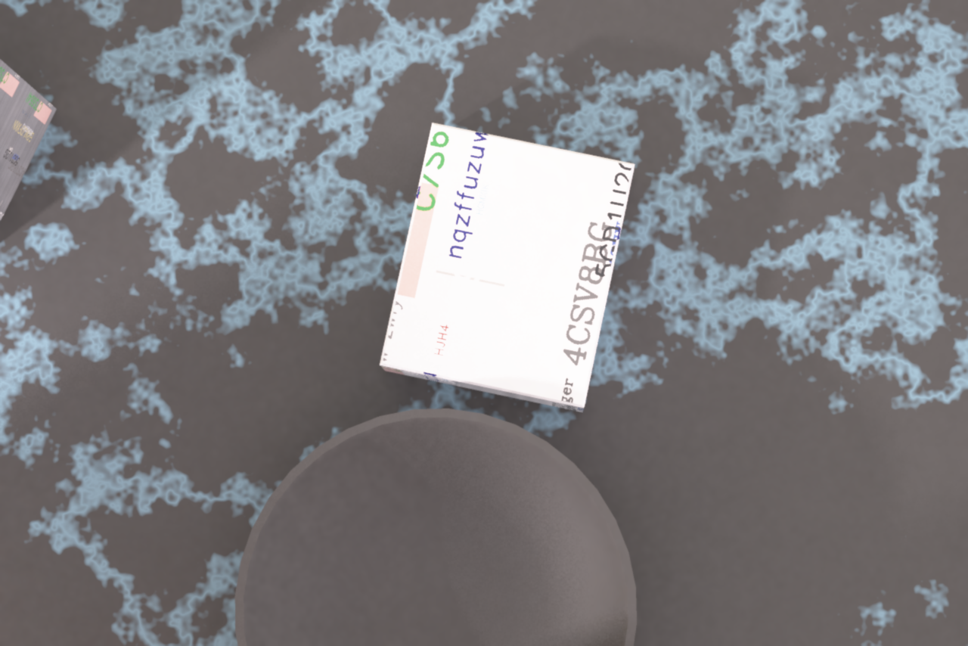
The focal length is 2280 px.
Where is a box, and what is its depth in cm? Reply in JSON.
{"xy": [507, 267], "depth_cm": 80.1}
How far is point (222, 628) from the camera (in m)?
0.82
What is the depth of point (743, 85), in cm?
83.2
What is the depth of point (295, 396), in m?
0.83
